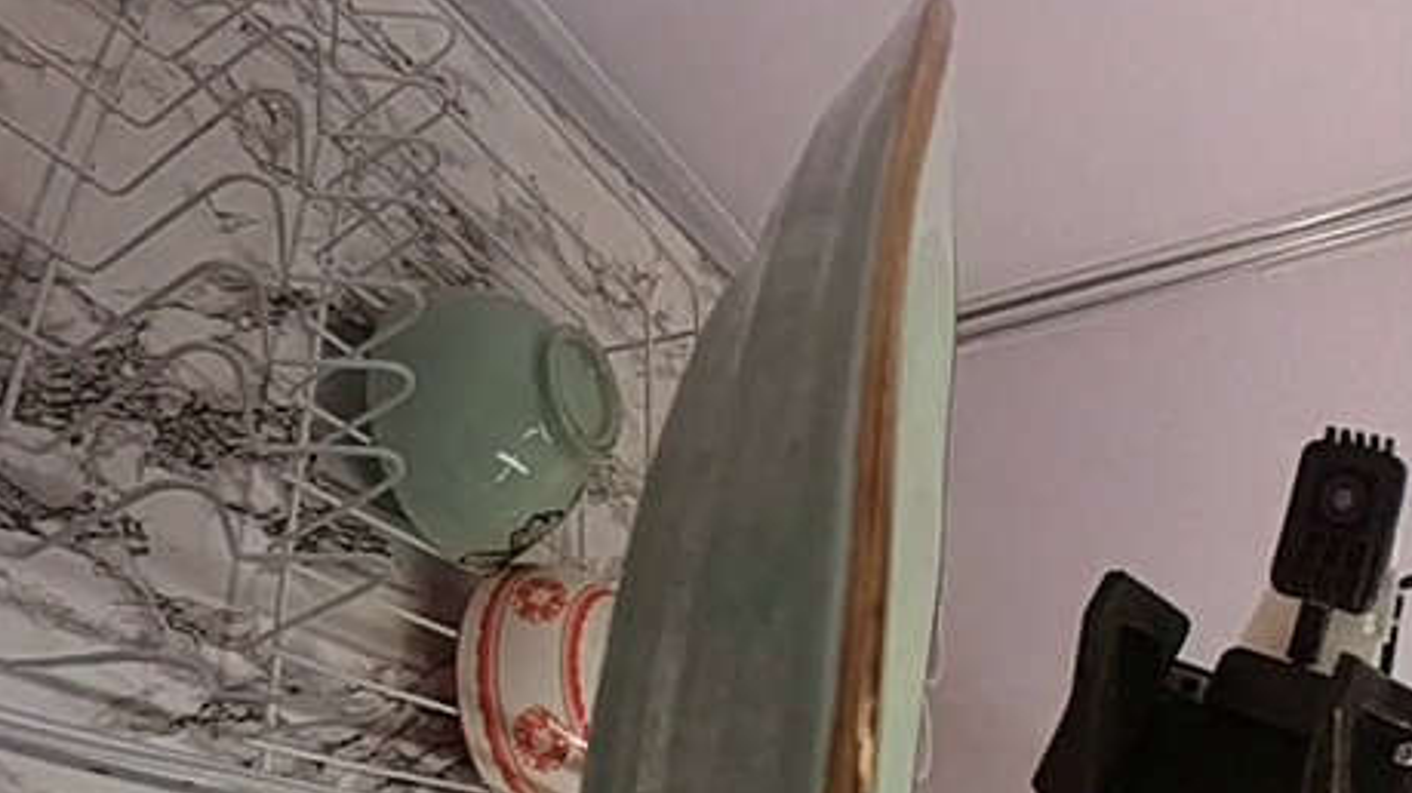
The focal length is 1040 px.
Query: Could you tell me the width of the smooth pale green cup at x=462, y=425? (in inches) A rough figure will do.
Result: 4 inches
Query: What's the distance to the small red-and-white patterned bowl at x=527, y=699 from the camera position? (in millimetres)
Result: 373 millimetres
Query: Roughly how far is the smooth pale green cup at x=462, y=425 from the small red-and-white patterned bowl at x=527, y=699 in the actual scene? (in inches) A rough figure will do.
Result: 4 inches
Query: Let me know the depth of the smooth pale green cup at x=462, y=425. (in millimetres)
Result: 380 millimetres
